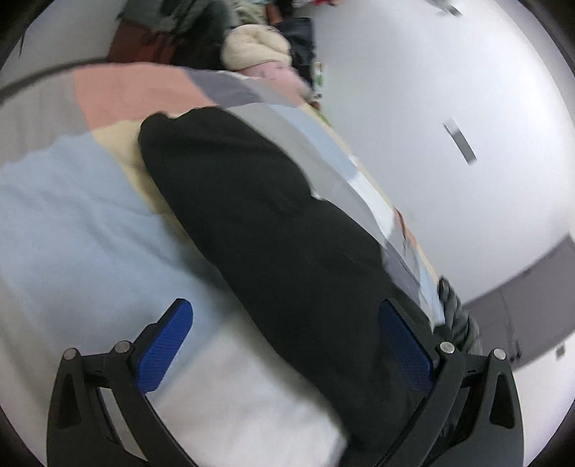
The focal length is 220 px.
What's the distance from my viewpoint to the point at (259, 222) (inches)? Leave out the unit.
6.6
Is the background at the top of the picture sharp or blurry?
It's blurry.
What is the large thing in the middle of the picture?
It is a dark piece of cloth that looks like a garment.
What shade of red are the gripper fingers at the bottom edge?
They aren't red; they're black.
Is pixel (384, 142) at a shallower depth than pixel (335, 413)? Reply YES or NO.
NO
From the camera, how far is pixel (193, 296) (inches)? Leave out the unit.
6.3
